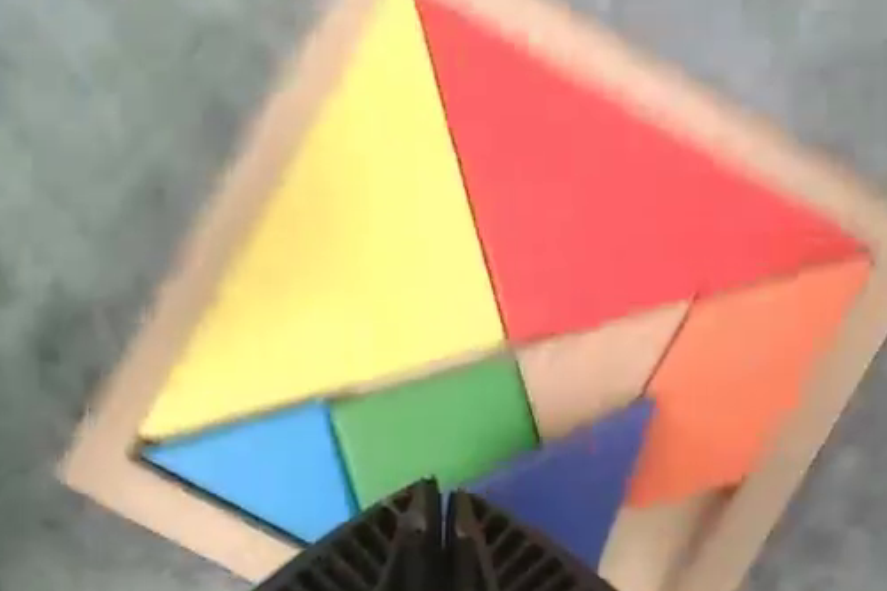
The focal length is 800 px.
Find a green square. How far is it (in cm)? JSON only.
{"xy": [447, 425], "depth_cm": 14.8}
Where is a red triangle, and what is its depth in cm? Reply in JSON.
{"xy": [605, 219], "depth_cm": 14.6}
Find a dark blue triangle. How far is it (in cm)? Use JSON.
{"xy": [566, 487], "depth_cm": 13.2}
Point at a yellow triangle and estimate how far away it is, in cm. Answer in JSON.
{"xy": [357, 281], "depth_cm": 14.7}
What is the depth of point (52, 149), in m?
0.152
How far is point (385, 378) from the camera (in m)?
0.148
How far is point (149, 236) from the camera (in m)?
0.153
